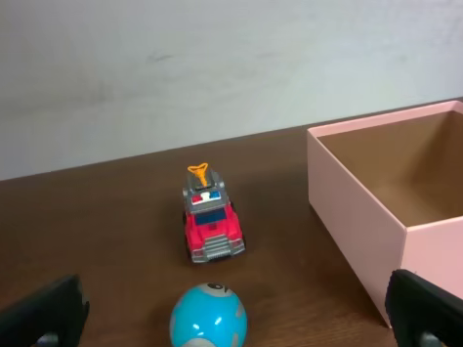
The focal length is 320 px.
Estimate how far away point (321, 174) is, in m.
0.346
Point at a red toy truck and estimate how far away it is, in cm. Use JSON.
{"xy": [210, 227], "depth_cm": 33.3}
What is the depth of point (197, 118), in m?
0.611
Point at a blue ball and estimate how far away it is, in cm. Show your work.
Pixel: (207, 320)
Opposite edges: (171, 317), (246, 317)
Size in the image = 246 − 171 = 75 px
Actual size ≈ 5.7 cm
Distance = focal length × actual size / size in the image = 320 × 5.7 / 75 = 24.3 cm
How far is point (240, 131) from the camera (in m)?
0.634
